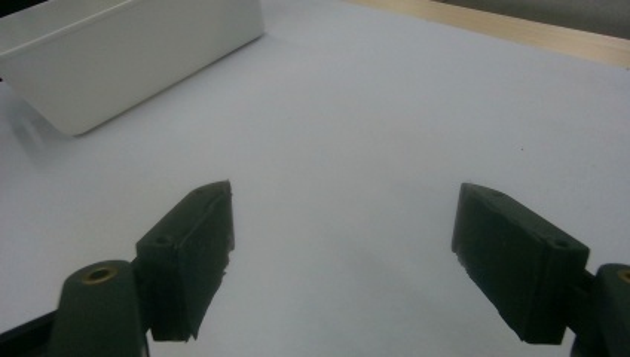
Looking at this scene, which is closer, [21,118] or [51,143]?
[51,143]

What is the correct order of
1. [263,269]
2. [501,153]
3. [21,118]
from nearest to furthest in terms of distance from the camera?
[263,269], [501,153], [21,118]

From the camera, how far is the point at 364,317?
0.18 m

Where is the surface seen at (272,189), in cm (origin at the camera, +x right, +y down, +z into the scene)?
(-3.1, 0.8, 24.5)

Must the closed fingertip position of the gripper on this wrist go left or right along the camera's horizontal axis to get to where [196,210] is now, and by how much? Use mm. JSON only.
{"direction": "left", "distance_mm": 38}

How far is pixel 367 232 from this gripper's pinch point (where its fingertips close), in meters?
0.11

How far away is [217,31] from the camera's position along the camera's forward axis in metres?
0.36

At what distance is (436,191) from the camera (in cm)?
22.3

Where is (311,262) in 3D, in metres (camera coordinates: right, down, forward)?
(-0.001, 0.052, 0.202)

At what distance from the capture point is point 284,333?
0.581ft

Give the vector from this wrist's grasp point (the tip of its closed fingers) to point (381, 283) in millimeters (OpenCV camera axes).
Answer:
(30, 52, 76)

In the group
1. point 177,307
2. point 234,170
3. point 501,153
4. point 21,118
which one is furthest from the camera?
point 21,118

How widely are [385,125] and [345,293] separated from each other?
147 millimetres

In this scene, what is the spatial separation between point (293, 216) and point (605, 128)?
23.4 centimetres

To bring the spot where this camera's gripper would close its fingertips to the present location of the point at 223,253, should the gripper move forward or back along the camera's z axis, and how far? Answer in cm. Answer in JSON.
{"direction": "back", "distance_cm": 2.5}

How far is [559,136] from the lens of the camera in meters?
0.23

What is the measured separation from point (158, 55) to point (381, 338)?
0.33 metres

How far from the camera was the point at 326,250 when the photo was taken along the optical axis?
20.6 centimetres

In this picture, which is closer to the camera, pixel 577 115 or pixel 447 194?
pixel 447 194

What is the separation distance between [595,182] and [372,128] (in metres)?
0.15

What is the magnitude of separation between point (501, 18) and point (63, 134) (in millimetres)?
513

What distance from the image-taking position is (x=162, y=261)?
64 millimetres

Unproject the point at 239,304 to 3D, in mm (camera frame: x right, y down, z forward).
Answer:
(-44, 75, 193)

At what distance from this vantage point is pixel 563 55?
29.2 cm

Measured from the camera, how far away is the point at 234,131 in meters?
0.30

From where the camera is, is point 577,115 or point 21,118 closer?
point 577,115

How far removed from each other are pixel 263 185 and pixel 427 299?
0.14 m
